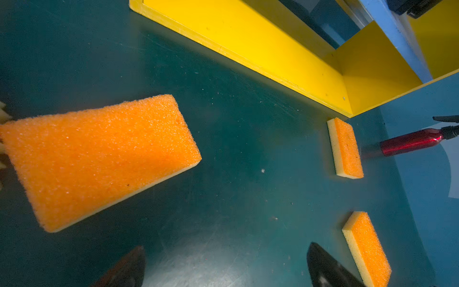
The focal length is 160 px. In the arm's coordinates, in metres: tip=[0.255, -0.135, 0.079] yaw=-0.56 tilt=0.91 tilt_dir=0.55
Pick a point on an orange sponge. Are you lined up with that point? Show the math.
Orange sponge: pixel (86, 157)
Where the gripper would land, going straight down: (186, 236)
Error right in the image ~ -0.083 m
Error up in the image ~ 0.054 m
Image right, in the arm's axes = (cos(yaw), sin(yaw)) = (cos(-0.56), sin(-0.56)) = (0.847, -0.531)
Image up, in the arm's axes = (-sin(yaw), cos(yaw)) = (0.531, 0.847)
Move = error right * image right + error up * image up = -0.083 * (0.847, -0.531) + 0.054 * (0.531, 0.847) = (-0.042, 0.090) m
New position = tip + move = (0.255, -0.135) + (-0.042, 0.090) = (0.213, -0.045) m
Distance to move = sqrt((-0.042)**2 + 0.090**2) = 0.099 m
Lined up (within 0.02 m)? 0.099 >= 0.02, so no
